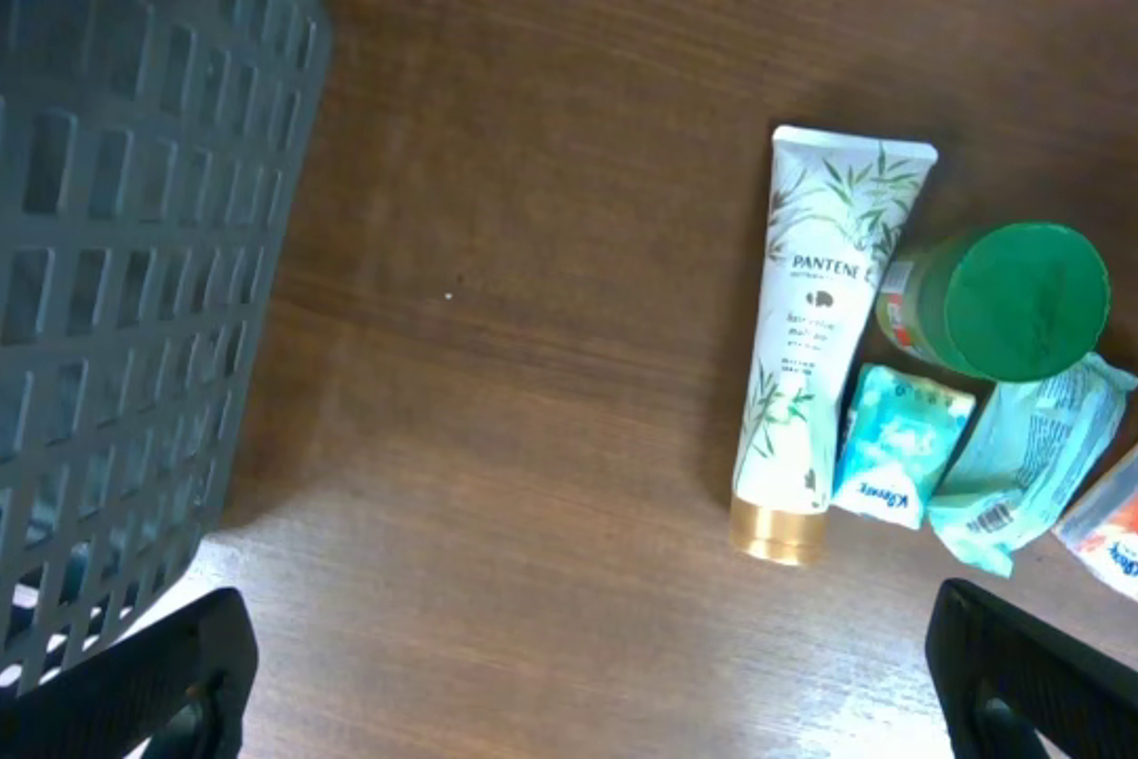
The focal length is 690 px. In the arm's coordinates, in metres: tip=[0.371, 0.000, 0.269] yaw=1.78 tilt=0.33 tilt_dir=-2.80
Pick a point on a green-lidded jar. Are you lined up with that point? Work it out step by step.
Green-lidded jar: at (995, 298)
Going straight down, the gripper lands at: (618, 375)
Error right in the picture ≈ 0.153 m
Error up in the picture ≈ 0.044 m
Picture right, in the arm's axes = (cos(yaw), sin(yaw)) = (cos(1.78), sin(1.78)) = (-0.208, 0.978)
Picture up, in the arm's axes = (-sin(yaw), cos(yaw)) = (-0.978, -0.208)
Move = error right * picture right + error up * picture up = 0.153 * (-0.208, 0.978) + 0.044 * (-0.978, -0.208) = (-0.075, 0.140) m
Target = tip + move = (0.371, 0.000) + (-0.075, 0.140) = (0.296, 0.140) m
Length of the move = sqrt((-0.075)^2 + 0.140^2) = 0.159 m
Lined up (within 0.02 m)? 0.159 >= 0.02, so no
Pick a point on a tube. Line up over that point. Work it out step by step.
Tube: at (850, 178)
Going straight down, the gripper lands at: (618, 375)
Error right in the picture ≈ 0.110 m
Error up in the picture ≈ 0.100 m
Picture right, in the arm's axes = (cos(yaw), sin(yaw)) = (cos(1.78), sin(1.78)) = (-0.208, 0.978)
Picture up, in the arm's axes = (-sin(yaw), cos(yaw)) = (-0.978, -0.208)
Move = error right * picture right + error up * picture up = 0.110 * (-0.208, 0.978) + 0.100 * (-0.978, -0.208) = (-0.121, 0.087) m
Target = tip + move = (0.371, 0.000) + (-0.121, 0.087) = (0.250, 0.087) m
Length of the move = sqrt((-0.121)^2 + 0.087^2) = 0.149 m
Lined up before moving (within 0.02 m)? 0.149 >= 0.02, so no
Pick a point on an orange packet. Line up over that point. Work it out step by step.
Orange packet: at (1122, 530)
Going straight down, the gripper lands at: (618, 375)
Error right in the picture ≈ 0.257 m
Error up in the picture ≈ -0.073 m
Picture right, in the arm's axes = (cos(yaw), sin(yaw)) = (cos(1.78), sin(1.78)) = (-0.208, 0.978)
Picture up, in the arm's axes = (-sin(yaw), cos(yaw)) = (-0.978, -0.208)
Move = error right * picture right + error up * picture up = 0.257 * (-0.208, 0.978) + (-0.073) * (-0.978, -0.208) = (0.018, 0.267) m
Target = tip + move = (0.371, 0.000) + (0.018, 0.267) = (0.389, 0.267) m
Length of the move = sqrt(0.018^2 + 0.267^2) = 0.268 m
Lined up before moving (within 0.02 m)? 0.268 >= 0.02, so no
